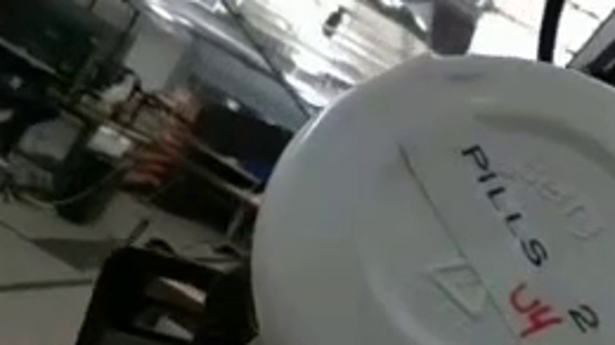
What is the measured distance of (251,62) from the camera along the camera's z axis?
204.48 inches

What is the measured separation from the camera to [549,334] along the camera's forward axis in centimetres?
6.5

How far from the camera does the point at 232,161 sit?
16.809 ft

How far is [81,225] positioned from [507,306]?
5382 mm

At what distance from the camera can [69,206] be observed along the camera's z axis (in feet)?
16.925

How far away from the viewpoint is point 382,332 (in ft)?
0.217

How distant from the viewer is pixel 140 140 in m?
5.161

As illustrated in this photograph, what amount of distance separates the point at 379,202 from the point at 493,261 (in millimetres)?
12

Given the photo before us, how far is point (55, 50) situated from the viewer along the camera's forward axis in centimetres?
513.3

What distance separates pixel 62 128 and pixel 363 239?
5.313 metres

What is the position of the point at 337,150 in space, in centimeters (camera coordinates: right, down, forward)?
(0.3, -0.2, 7.6)

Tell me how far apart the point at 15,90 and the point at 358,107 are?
5381 mm

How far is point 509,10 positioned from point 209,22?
6.720ft

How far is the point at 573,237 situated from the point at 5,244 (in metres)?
4.420

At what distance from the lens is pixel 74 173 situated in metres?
5.158

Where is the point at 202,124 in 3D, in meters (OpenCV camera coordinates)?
(-0.667, -0.309, 5.161)

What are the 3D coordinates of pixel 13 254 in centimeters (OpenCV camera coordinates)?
(-149.6, 42.8, 412.0)

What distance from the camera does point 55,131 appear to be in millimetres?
5146
